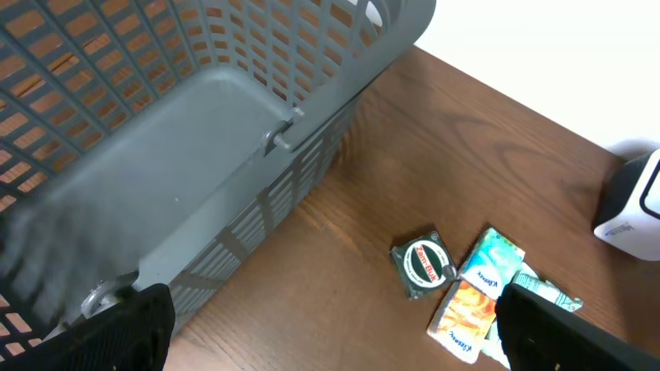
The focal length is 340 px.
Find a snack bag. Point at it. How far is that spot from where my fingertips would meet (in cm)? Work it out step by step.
Where the fingertips would meet: at (329, 304), depth ≈ 9.5 cm
Snack bag: at (464, 317), depth ≈ 37.5 cm
Ahead = object depth - fingertip depth = 37.5 - 9.5 = 28.0 cm
Right of the fingertips ≈ 14.9 cm
Down from the fingertips ≈ 11.5 cm
Straight-line distance = √(ahead² + right² + down²) = √(28.0² + 14.9² + 11.5²) = 33.7 cm
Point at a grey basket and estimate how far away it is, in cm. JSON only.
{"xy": [177, 98], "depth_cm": 44.9}
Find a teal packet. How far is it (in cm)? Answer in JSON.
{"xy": [491, 266], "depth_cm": 39.8}
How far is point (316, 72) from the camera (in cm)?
35.8
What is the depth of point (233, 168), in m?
0.426
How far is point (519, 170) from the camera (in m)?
0.485
